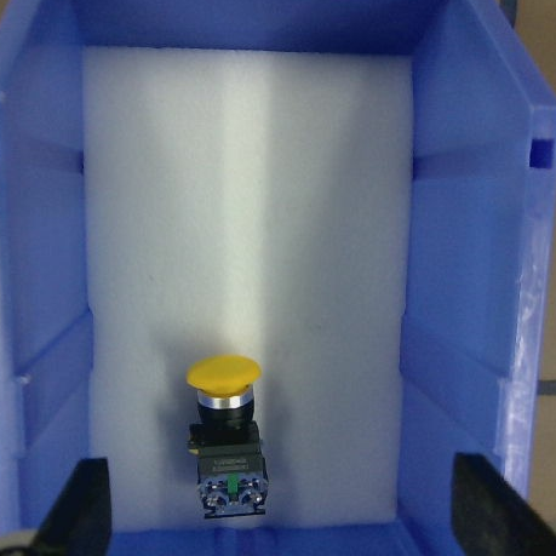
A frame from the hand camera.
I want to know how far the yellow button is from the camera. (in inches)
11.4in

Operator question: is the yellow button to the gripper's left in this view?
yes

